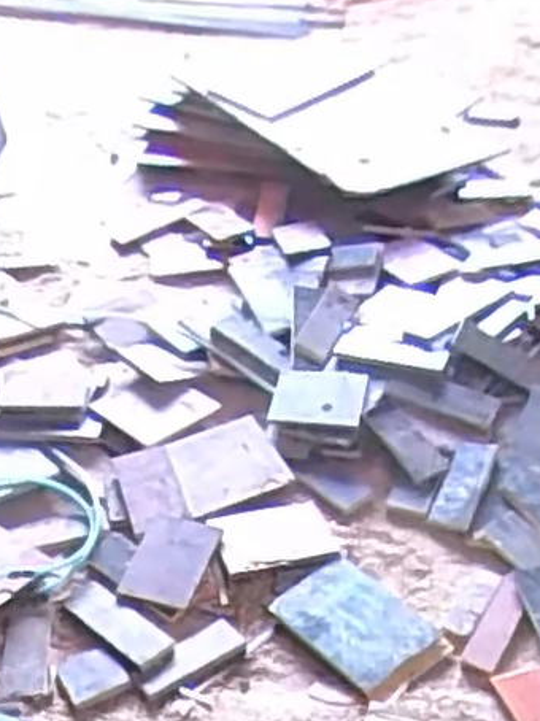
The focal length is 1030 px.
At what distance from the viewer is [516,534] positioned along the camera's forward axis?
151.8cm

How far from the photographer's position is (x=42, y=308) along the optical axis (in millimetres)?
1991

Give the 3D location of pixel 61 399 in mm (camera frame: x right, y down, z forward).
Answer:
(-357, 67, 1744)

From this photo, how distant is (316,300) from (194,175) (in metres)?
0.54

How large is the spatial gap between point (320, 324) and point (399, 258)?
0.27 meters

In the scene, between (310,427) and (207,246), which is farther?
(207,246)

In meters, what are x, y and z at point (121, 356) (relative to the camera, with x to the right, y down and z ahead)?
(-0.265, -0.006, 1.834)

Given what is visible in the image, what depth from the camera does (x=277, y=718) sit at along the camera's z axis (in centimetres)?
129.5

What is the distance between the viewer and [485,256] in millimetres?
2107

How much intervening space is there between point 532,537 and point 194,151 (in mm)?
1201

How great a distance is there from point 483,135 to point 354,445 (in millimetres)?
1000

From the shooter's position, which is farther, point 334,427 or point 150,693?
point 334,427

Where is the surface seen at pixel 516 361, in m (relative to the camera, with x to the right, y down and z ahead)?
(0.422, 0.005, 1.805)

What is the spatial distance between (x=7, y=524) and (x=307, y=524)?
469 mm

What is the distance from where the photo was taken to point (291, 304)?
6.343 feet

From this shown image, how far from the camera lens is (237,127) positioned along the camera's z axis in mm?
2161

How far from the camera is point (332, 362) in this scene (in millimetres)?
1799

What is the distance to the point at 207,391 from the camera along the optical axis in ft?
5.93

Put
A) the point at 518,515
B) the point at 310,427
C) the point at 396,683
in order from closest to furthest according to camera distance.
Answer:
the point at 396,683
the point at 518,515
the point at 310,427

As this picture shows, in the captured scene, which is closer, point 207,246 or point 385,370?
point 385,370

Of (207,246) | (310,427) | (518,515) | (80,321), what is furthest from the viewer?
(207,246)

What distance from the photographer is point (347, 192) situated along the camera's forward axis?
2.24 m

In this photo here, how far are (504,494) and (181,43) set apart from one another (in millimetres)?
1463
